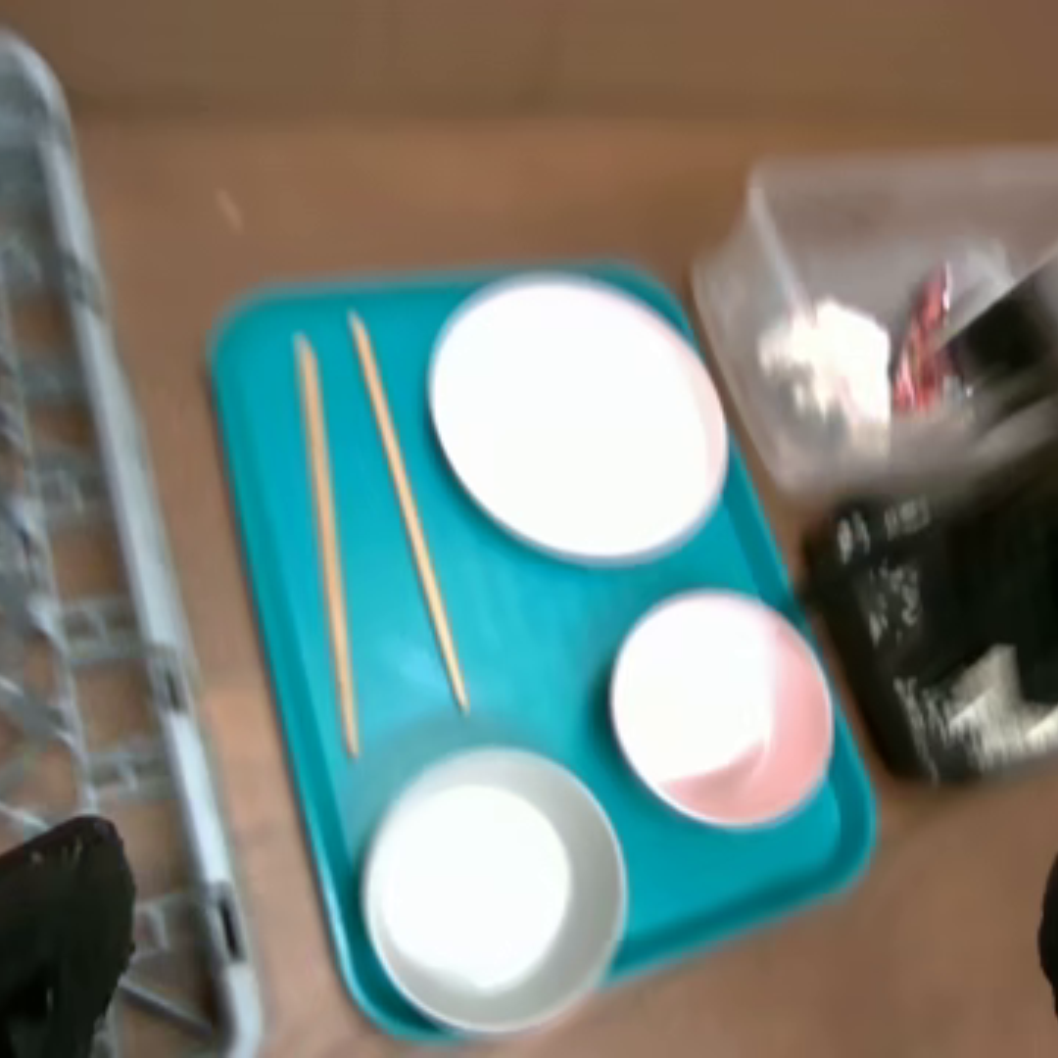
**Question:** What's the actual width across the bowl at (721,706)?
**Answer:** 5.0 inches

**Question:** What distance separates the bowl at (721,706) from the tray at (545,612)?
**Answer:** 4.4 inches

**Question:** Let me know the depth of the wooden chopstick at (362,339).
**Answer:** 22.6 inches

